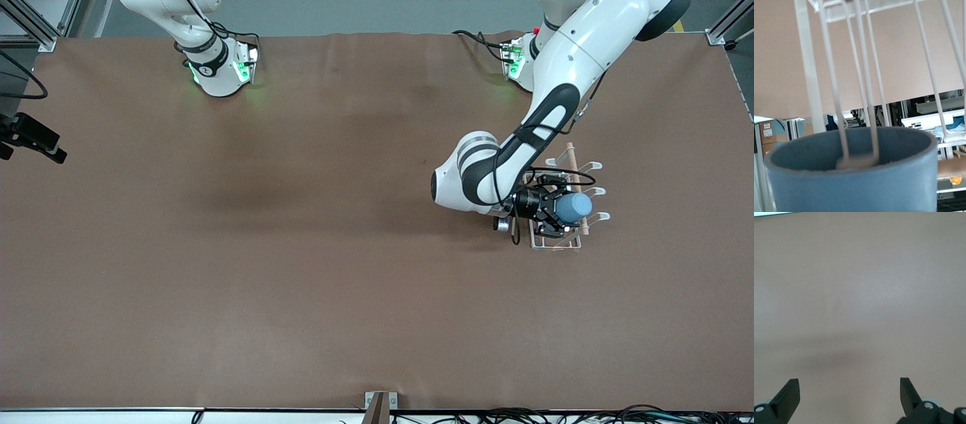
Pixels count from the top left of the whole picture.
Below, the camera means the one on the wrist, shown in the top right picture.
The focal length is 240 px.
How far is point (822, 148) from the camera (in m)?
0.141
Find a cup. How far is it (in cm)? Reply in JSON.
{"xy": [852, 208], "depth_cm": 8.3}
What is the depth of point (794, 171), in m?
0.085
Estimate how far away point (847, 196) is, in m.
0.082
